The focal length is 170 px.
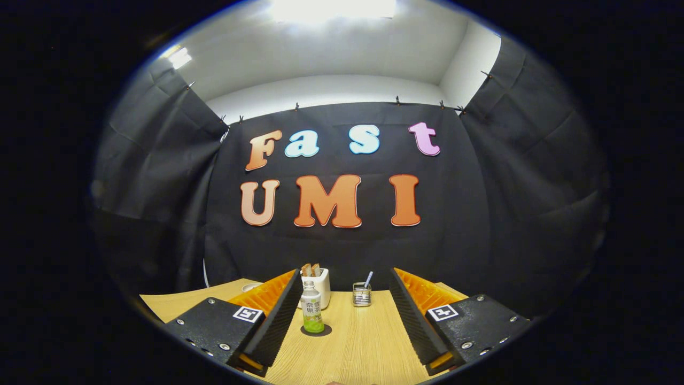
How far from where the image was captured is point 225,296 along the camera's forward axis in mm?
522

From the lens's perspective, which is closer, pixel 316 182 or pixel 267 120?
pixel 316 182

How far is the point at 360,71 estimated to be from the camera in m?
2.063

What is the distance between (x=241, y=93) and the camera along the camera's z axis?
2327mm

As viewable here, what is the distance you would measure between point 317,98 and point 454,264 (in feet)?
8.156

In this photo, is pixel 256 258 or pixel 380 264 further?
pixel 256 258

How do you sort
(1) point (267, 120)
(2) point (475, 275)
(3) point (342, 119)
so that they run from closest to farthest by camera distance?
(2) point (475, 275)
(3) point (342, 119)
(1) point (267, 120)

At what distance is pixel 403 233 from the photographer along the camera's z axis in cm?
81.7

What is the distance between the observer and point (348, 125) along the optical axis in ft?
3.635

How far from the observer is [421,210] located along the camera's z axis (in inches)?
33.03

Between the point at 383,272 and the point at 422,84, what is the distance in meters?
2.908

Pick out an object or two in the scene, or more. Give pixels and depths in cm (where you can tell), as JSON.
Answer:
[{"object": "bottle", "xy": [311, 308], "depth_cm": 36.0}, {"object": "tabletop", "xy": [357, 342]}]

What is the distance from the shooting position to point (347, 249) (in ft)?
2.734

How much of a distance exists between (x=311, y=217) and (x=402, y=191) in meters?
0.501

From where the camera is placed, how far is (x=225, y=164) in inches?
47.96

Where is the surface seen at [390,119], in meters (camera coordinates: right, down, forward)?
(0.303, -0.639, 1.082)

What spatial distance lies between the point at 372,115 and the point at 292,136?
2.004ft

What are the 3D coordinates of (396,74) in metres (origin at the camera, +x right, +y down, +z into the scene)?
(0.796, -2.288, 2.022)
